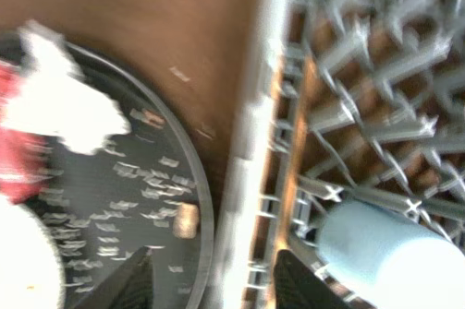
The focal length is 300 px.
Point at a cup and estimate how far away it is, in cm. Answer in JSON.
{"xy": [389, 259], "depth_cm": 18.0}
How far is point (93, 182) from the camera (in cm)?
29.0
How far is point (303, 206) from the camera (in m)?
0.271
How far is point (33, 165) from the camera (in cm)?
28.3
